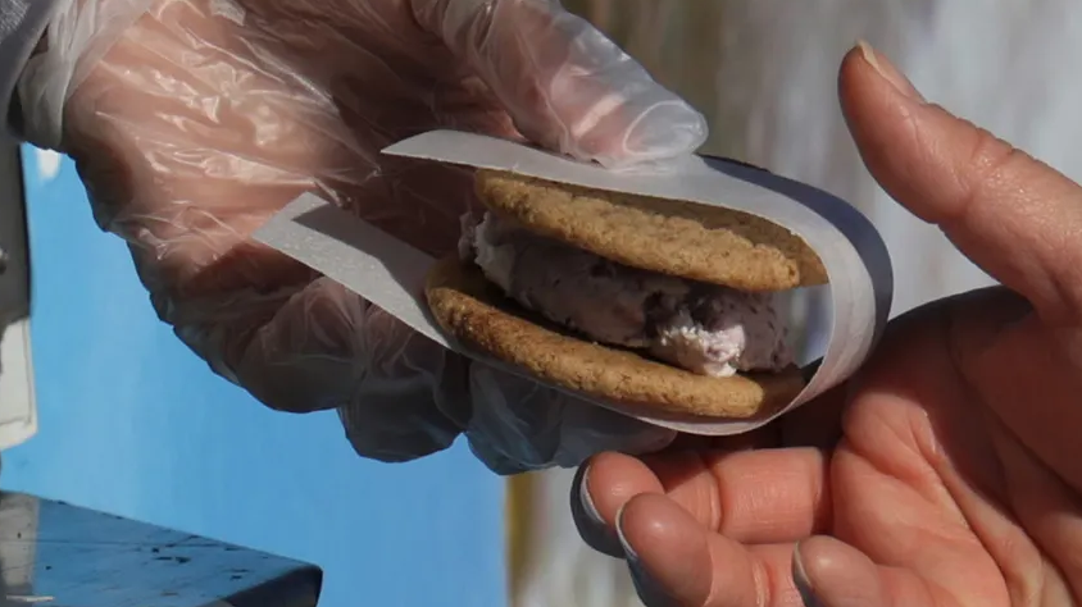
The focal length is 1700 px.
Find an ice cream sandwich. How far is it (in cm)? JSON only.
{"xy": [626, 295], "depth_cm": 37.0}
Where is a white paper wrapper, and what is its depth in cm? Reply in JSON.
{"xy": [680, 178], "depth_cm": 36.8}
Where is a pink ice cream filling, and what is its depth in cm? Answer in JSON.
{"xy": [628, 301], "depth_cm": 37.0}
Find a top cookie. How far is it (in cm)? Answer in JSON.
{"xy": [657, 233], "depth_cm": 35.4}
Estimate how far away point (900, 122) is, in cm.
36.5
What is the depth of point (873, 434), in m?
0.408
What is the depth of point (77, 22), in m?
0.425
